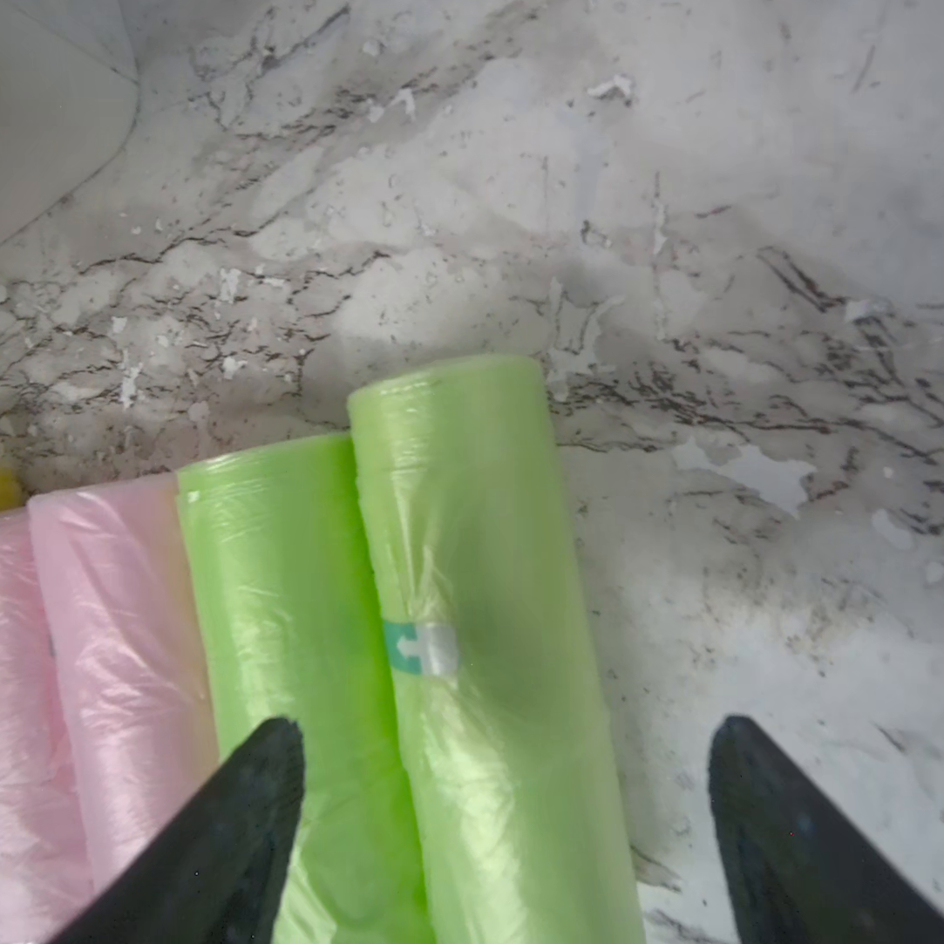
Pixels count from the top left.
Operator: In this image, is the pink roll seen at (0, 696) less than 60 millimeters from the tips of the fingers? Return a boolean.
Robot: false
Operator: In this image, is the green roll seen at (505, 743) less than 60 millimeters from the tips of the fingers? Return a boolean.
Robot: true
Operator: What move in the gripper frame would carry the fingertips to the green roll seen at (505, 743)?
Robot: 3 millimeters right, 22 millimeters down, 19 millimeters forward
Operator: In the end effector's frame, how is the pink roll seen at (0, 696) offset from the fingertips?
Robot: 137 millimeters left, 48 millimeters down, 50 millimeters forward
